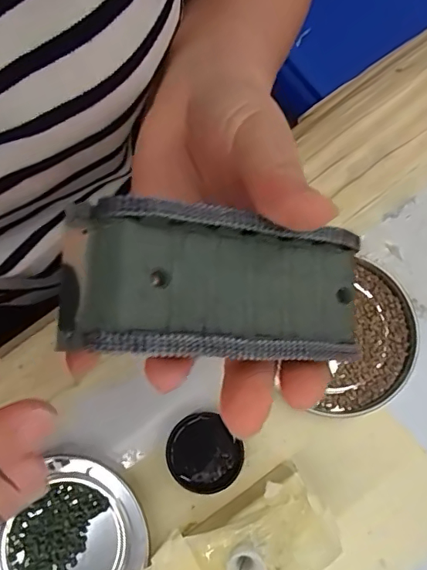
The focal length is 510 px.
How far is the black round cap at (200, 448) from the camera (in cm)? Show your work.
Edges: (204, 411), (204, 494)
Real span ≈ 4.0 cm
Span in pixels = 494 − 411 = 83 px
Depth = focal length × real span / span in pixels = 510 × 4.0 / 83 = 24.6 cm
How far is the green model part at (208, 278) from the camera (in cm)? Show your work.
Edges: (61, 270), (354, 290)
Real span ≈ 8.9 cm
Span in pixels = √((354 − 61)² + (290 − 270)²) = 294 px
Depth = focal length × real span / span in pixels = 510 × 8.9 / 294 = 15.4 cm
